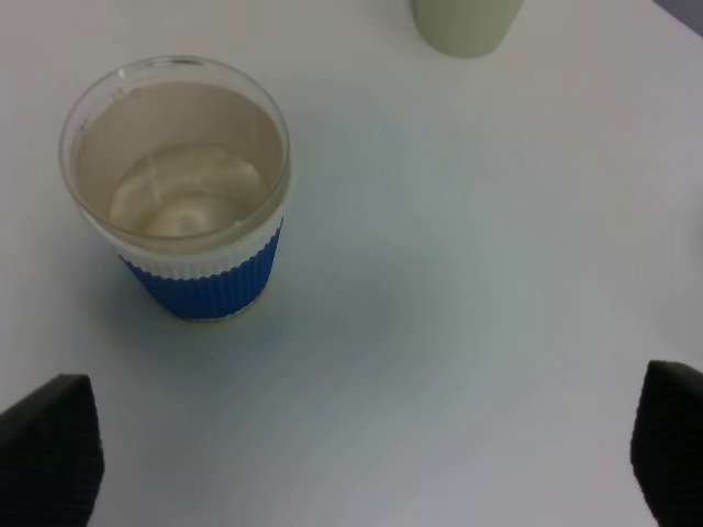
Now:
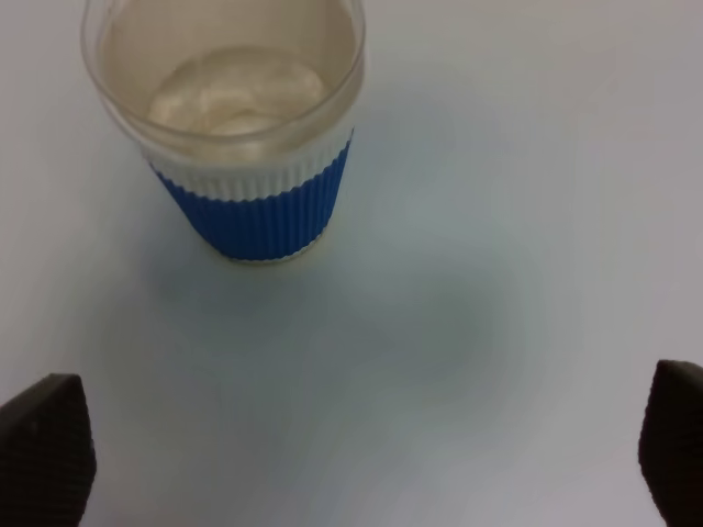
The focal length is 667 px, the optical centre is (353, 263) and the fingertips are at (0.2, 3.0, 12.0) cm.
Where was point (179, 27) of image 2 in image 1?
[139, 131]
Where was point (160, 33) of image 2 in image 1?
[123, 137]
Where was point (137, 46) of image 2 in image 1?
[104, 150]
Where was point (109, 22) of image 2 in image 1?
[81, 136]
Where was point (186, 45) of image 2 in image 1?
[141, 145]
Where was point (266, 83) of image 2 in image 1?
[210, 171]
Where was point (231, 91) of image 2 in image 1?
[181, 178]
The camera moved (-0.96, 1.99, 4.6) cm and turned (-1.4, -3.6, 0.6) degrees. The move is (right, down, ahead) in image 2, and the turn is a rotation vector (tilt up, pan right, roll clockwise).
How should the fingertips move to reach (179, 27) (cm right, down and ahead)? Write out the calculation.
In image 1: (139, 131)
Lens distortion: small
Corrected for the turn = (139, 131) rotated by (1.4, 3.6, -0.6) degrees = (182, 119)
Disparity in y = 119 - 27 = 92 px
Pixels from centre = 119 - 263 = -144 px
Depth = (focal length * move down - pixels from centre * move ahead) / disparity = (667 * 1.99 - (-144) * 4.6) / 92 = (1327.33 - (-662.4)) / 92 = 1989.73 / 92 = 21.6 cm
Right of the camera = (x - centre x) * depth / focal length = (179 - 353) * 21.6 / 667 = -5.6 cm
Down from the camera = (y - centre y) * depth / focal length = (27 - 263) * 21.6 / 667 = -7.6 cm
From the fingertips = (right, down, depth) - fingertips = (-5.6, -7.6, 21.6) - (0.2, 3.0, 12.0) = (-5.8, -10.6, 9.6) cm
Would closing now pinch that exact spot? no
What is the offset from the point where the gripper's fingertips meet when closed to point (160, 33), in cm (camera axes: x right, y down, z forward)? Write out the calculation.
In image 1: (123, 137)
Lens distortion: small
Corrected for the turn = (123, 137) rotated by (1.4, 3.6, -0.6) degrees = (167, 125)
Disparity in y = 125 - 33 = 92 px
Pixels from centre = 125 - 263 = -138 px
Depth = (focal length * move down - pixels from centre * move ahead) / disparity = (667 * 1.99 - (-138) * 4.6) / 92 = (1327.33 - (-634.8)) / 92 = 1962.13 / 92 = 21.3 cm
Right of the camera = (x - centre x) * depth / focal length = (160 - 353) * 21.3 / 667 = -6.2 cm
Down from the camera = (y - centre y) * depth / focal length = (33 - 263) * 21.3 / 667 = -7.3 cm
From the fingertips = (right, down, depth) - fingertips = (-6.2, -7.3, 21.3) - (0.2, 3.0, 12.0) = (-6.4, -10.3, 9.3) cm
Would closing now pinch that exact spot? no
